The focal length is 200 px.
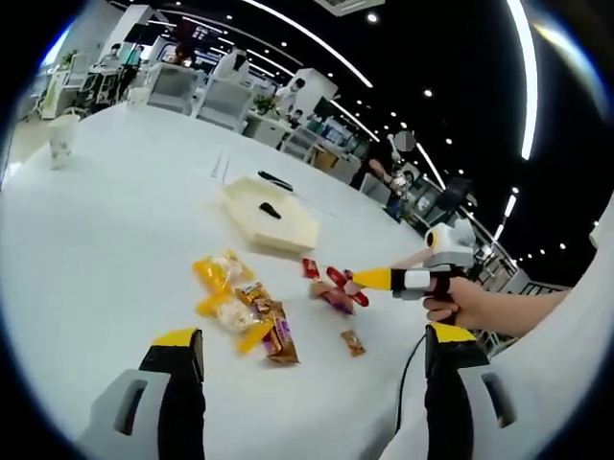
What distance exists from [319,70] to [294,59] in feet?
2.742

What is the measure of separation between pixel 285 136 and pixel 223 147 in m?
2.393

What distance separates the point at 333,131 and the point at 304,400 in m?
5.695

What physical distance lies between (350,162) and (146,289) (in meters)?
4.946

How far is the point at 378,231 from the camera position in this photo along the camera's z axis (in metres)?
0.863

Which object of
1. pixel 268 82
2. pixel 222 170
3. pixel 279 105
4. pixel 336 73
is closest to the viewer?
pixel 222 170

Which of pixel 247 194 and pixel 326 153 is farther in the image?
pixel 326 153

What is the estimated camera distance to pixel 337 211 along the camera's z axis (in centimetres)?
72.8

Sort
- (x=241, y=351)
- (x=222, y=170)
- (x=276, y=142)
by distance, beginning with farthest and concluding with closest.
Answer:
1. (x=276, y=142)
2. (x=222, y=170)
3. (x=241, y=351)

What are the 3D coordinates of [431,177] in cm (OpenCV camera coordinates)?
(328.9, -155.7, 470.8)

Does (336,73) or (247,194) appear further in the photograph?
(336,73)

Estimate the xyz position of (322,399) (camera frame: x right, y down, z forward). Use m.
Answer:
(0.013, 0.179, 0.168)

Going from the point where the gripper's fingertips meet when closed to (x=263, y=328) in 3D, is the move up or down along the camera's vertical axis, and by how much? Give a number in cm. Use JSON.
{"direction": "down", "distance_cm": 4.8}

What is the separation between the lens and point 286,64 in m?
4.316

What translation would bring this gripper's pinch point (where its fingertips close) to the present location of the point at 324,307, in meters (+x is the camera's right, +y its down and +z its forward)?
(0.024, 0.060, 0.172)

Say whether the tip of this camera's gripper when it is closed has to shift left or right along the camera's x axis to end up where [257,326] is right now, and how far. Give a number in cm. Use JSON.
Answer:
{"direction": "left", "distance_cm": 5.3}

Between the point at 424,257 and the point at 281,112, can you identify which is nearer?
the point at 424,257

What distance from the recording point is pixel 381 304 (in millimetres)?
395

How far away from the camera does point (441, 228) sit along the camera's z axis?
9.92 inches

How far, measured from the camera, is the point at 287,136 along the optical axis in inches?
106.70

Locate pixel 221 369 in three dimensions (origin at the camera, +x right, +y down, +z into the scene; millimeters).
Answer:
(-82, 123, 143)

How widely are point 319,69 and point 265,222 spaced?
5873 mm

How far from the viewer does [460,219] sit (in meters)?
0.243

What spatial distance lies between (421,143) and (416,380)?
19.372 feet

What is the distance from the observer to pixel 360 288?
0.245m

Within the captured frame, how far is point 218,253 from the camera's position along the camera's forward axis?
0.841 feet

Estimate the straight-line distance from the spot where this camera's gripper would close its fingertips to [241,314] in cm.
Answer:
9.7
